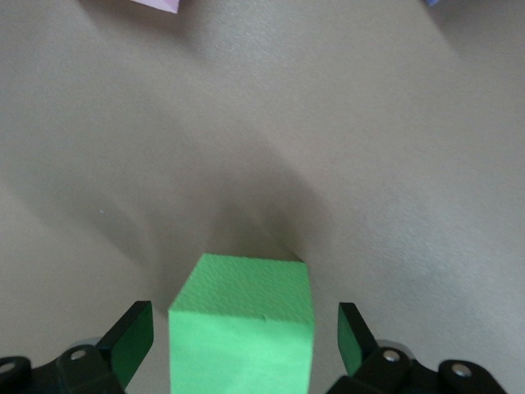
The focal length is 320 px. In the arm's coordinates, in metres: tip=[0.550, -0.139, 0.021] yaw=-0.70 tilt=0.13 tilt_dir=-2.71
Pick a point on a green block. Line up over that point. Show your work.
Green block: pixel (243, 329)
Spot straight below the gripper: (245, 320)
Error right in the picture ≈ 0.003 m
Error up in the picture ≈ 0.017 m (measured parallel to the ground, though from here the point appears below the landing spot)
Picture right, in the arm's axes = (cos(yaw), sin(yaw)) = (cos(-0.70), sin(-0.70)) = (0.765, -0.644)
Picture up, in the arm's axes = (-sin(yaw), cos(yaw)) = (0.644, 0.765)
Move = error right × picture right + error up × picture up = 0.003 × (0.765, -0.644) + 0.017 × (0.644, 0.765) = (0.013, 0.011) m
New position = tip + move = (0.550, -0.139) + (0.013, 0.011) = (0.563, -0.128) m
Distance to move = √(0.013² + 0.011²) = 0.017 m
Lined up already (within 0.02 m)? 0.017 < 0.02, so yes
